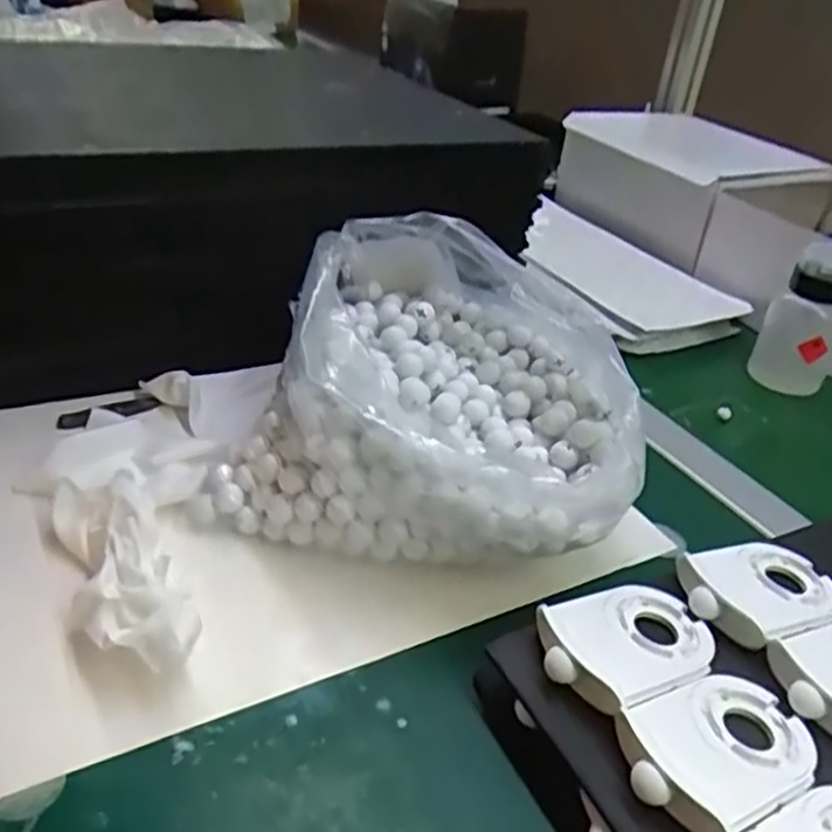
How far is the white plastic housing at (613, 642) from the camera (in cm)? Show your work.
Opposite edges: (540, 642), (715, 644)
Actual span ≈ 8.0 cm
Apparent span = √((715 - 540)² + (644 - 642)²) = 175 px
Focal length ≈ 790 px
Depth = focal length × actual span / apparent span = 790 × 8.0 / 175 = 36.1 cm
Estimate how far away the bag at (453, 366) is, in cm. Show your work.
Opposite edges: (207, 480), (645, 480)
Actual span ≈ 26.3 cm
Apparent span = 645 - 207 = 438 px
Depth = focal length × actual span / apparent span = 790 × 26.3 / 438 = 47.4 cm
